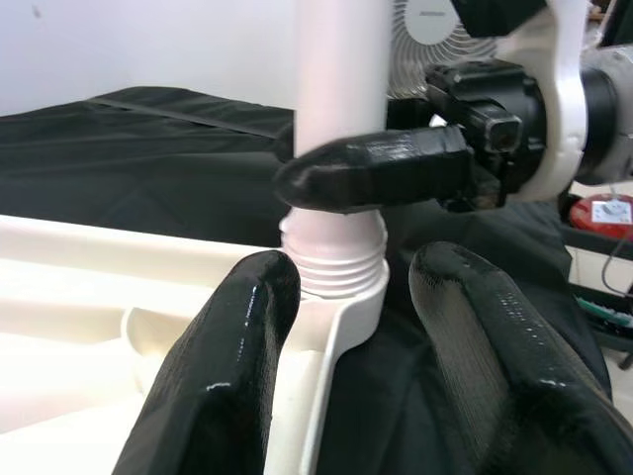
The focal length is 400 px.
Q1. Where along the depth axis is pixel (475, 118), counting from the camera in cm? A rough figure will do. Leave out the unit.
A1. 13

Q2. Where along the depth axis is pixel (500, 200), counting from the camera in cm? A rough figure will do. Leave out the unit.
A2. 14

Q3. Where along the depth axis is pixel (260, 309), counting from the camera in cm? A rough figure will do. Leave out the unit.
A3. 7

